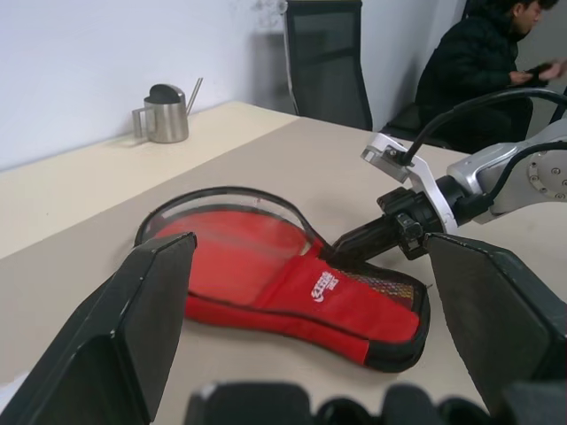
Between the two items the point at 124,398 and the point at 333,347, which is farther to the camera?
the point at 333,347

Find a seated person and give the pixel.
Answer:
(477,61)

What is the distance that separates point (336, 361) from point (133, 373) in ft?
0.76

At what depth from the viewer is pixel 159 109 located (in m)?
0.65

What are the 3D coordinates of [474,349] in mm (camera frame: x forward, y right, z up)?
(79, 44, -31)

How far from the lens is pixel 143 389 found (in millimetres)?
66

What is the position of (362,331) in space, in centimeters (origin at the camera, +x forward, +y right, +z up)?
(27.6, 6.3, -9.3)

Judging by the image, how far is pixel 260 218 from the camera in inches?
16.33

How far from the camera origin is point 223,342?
0.28 metres

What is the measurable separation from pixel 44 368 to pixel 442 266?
9.1 centimetres

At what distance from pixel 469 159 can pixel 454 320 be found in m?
0.28

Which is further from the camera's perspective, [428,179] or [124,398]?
[428,179]

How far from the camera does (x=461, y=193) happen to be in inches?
12.40

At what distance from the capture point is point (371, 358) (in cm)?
25.9

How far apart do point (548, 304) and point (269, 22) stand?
1.08 metres

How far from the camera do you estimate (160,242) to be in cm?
8.6

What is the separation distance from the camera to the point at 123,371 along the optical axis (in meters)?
0.06

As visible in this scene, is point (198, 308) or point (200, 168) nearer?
point (198, 308)
